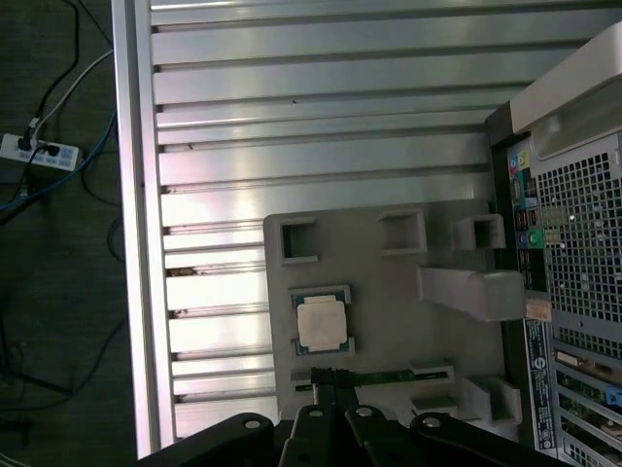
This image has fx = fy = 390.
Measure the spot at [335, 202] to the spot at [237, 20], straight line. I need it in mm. Roughly 204 millimeters in a straight line.
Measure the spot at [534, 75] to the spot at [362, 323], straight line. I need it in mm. Roughly 299 millimeters in a straight line.
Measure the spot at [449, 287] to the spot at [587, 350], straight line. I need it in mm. Roughly 113 millimeters in a straight line.
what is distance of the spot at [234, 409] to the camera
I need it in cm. Maybe 36.1 centimeters.
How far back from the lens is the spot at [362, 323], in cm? Close to 36.0 centimeters.
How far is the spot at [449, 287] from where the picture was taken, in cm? Around 28.9 centimeters.
